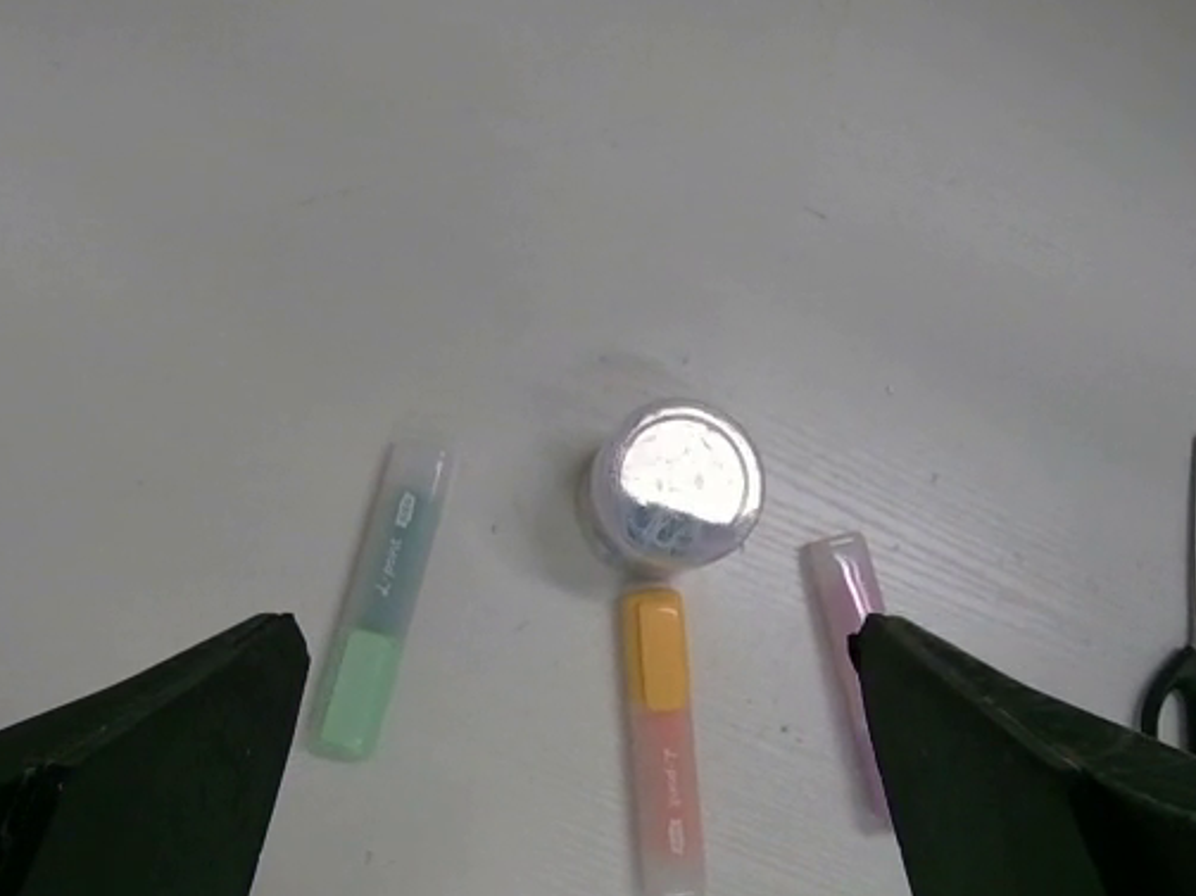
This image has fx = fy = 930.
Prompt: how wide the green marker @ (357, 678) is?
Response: 2.3 centimeters.

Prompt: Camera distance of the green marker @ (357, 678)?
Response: 32.8 centimeters.

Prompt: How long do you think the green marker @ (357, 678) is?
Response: 11.8 centimeters.

